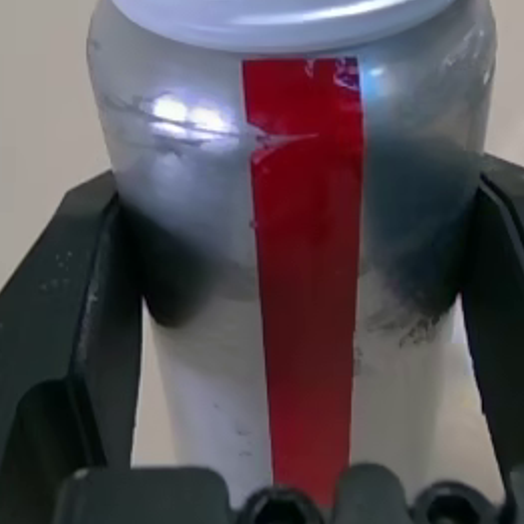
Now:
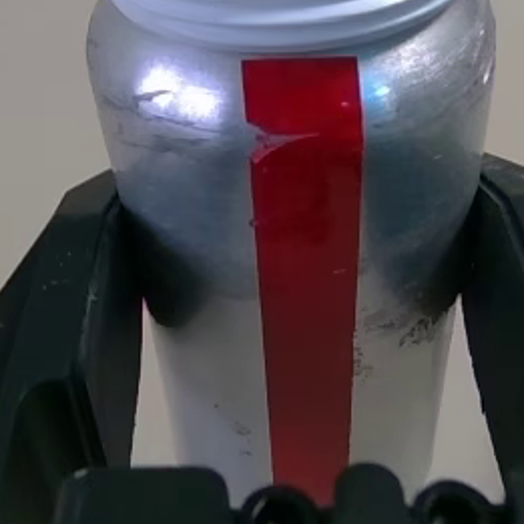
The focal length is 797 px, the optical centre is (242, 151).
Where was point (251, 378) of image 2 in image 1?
on the gripper
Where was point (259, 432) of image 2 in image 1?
moved
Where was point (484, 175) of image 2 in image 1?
on the gripper
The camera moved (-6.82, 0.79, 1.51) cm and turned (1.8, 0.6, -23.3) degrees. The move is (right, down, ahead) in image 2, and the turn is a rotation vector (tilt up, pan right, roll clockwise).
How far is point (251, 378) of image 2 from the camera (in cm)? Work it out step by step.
Same point in image 1: it moves with the camera, so can't triangulate
Depth by eye ~ 10.8 cm
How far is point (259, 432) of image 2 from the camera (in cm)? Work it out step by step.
Same point in image 1: it moved, so can't triangulate
Depth by eye ~ 11.4 cm
